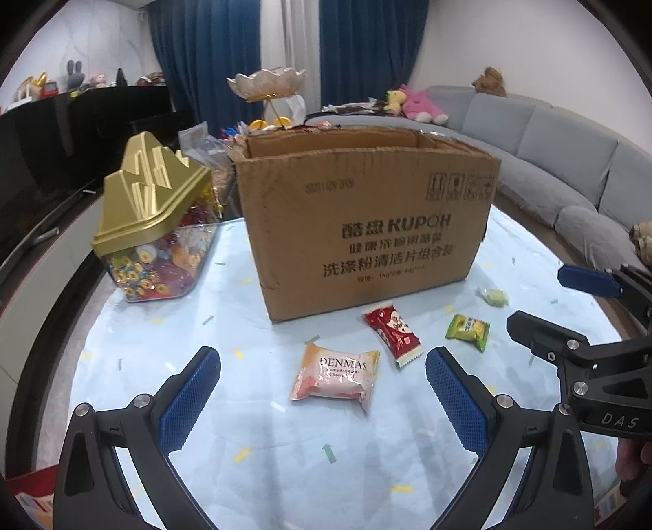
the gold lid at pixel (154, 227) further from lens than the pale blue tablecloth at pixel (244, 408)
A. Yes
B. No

A

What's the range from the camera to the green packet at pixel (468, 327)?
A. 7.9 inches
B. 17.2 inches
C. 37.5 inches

A

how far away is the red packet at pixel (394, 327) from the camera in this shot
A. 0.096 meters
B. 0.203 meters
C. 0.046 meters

B

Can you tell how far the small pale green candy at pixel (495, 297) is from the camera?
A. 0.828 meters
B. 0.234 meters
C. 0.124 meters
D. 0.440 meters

B

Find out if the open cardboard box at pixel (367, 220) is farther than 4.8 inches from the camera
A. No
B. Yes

B

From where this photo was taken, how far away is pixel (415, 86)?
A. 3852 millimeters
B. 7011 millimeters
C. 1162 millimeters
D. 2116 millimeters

D

